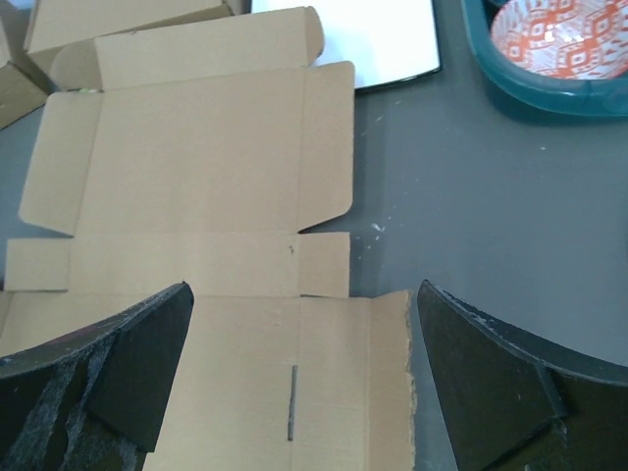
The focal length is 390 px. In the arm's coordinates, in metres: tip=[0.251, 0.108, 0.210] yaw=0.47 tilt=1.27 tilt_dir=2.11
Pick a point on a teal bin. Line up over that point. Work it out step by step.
Teal bin: pixel (602, 98)
Spot straight below the gripper: (356, 348)
Offset right in the picture ≈ 0.196 m
Offset up in the picture ≈ 0.162 m
Picture right, in the arm's axes = (cos(yaw), sin(yaw)) = (cos(0.47), sin(0.47)) = (0.892, 0.453)
Picture up, in the arm's axes = (-sin(yaw), cos(yaw)) = (-0.453, 0.892)
Move = offset right * picture right + offset up * picture up = 0.196 * (0.892, 0.453) + 0.162 * (-0.453, 0.892) = (0.101, 0.233) m
Goal = tip + move = (0.251, 0.108) + (0.101, 0.233) = (0.352, 0.341) m
Length of the move = sqrt(0.101^2 + 0.233^2) = 0.254 m
Lined up already (within 0.02 m)? 0.254 >= 0.02, so no
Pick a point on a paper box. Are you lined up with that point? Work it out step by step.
Paper box: pixel (190, 172)
Spot straight below the gripper: (356, 348)
Offset right in the picture ≈ -0.171 m
Offset up in the picture ≈ 0.189 m
Picture right, in the arm's axes = (cos(yaw), sin(yaw)) = (cos(0.47), sin(0.47)) = (0.892, 0.453)
Picture up, in the arm's axes = (-sin(yaw), cos(yaw)) = (-0.453, 0.892)
Move = offset right * picture right + offset up * picture up = -0.171 * (0.892, 0.453) + 0.189 * (-0.453, 0.892) = (-0.238, 0.091) m
Goal = tip + move = (0.251, 0.108) + (-0.238, 0.091) = (0.013, 0.199) m
Length of the move = sqrt((-0.238)^2 + 0.091^2) = 0.255 m
Lined up (within 0.02 m)? 0.255 >= 0.02, so no
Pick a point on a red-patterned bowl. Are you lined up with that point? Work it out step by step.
Red-patterned bowl: pixel (554, 38)
Spot straight below the gripper: (356, 348)
Offset right in the picture ≈ 0.207 m
Offset up in the picture ≈ 0.279 m
Picture right, in the arm's axes = (cos(yaw), sin(yaw)) = (cos(0.47), sin(0.47)) = (0.892, 0.453)
Picture up, in the arm's axes = (-sin(yaw), cos(yaw)) = (-0.453, 0.892)
Move = offset right * picture right + offset up * picture up = 0.207 * (0.892, 0.453) + 0.279 * (-0.453, 0.892) = (0.058, 0.343) m
Goal = tip + move = (0.251, 0.108) + (0.058, 0.343) = (0.309, 0.451) m
Length of the move = sqrt(0.058^2 + 0.343^2) = 0.348 m
Lined up (within 0.02 m)? 0.348 >= 0.02, so no
